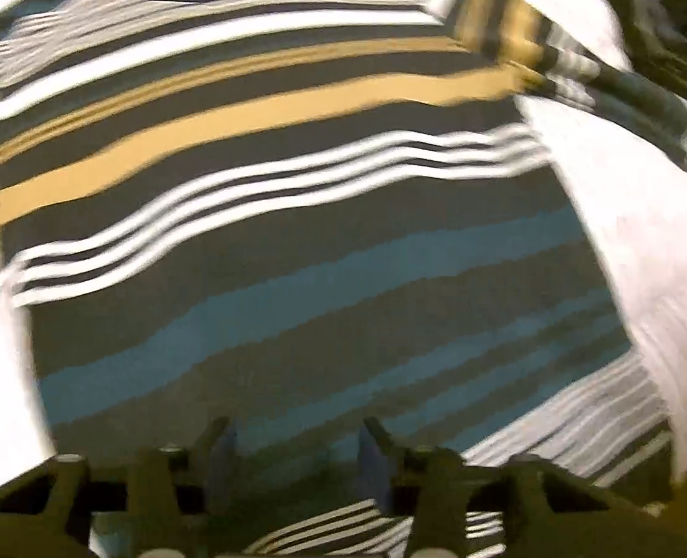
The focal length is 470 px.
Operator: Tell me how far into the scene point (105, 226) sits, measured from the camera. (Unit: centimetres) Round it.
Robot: Point (105, 226) sits about 24 cm away.
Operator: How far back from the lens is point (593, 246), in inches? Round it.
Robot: Roughly 13 in.
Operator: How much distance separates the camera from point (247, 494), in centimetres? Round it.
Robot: It's roughly 21 cm from the lens.
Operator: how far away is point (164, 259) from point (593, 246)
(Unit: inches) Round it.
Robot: Around 12 in.
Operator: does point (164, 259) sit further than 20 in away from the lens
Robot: No
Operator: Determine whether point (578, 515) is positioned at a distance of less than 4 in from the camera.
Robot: Yes
